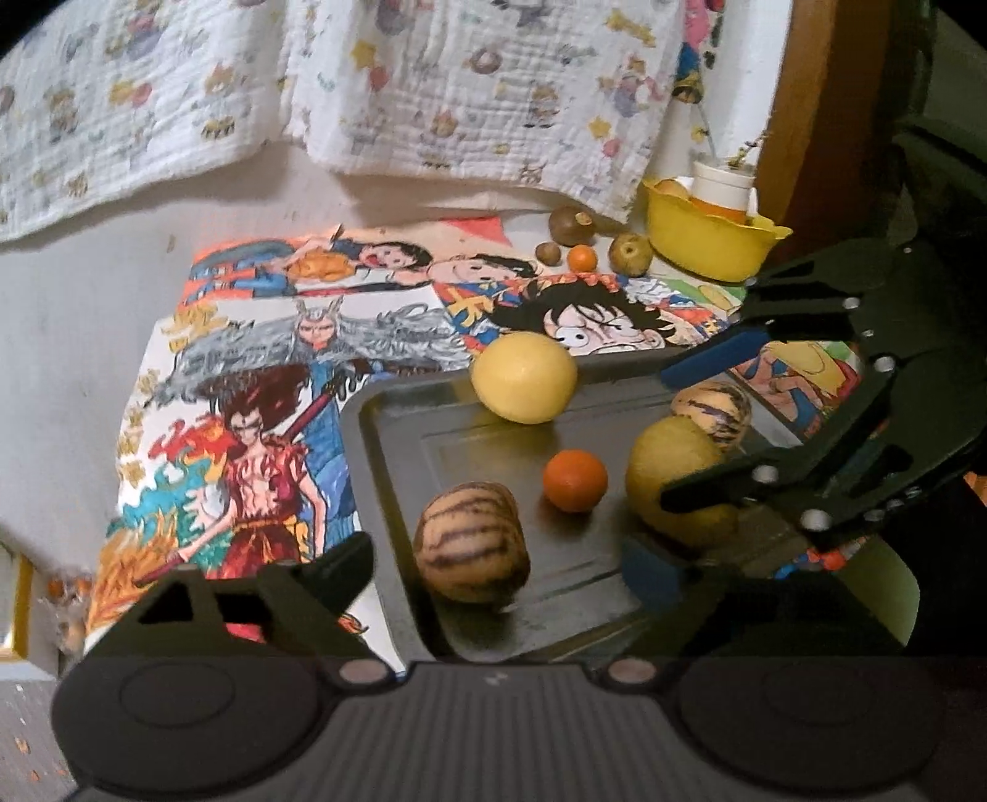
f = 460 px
Question: If the yellow bowl at [709, 247] were pushed directly toward the centre of the photo, which way would it move in the image, left or right?
Answer: left

Question: If I poke the bright cartoon-printed cloth at [246, 384] on its left side, will it slide toward the centre of the photo?
Answer: yes

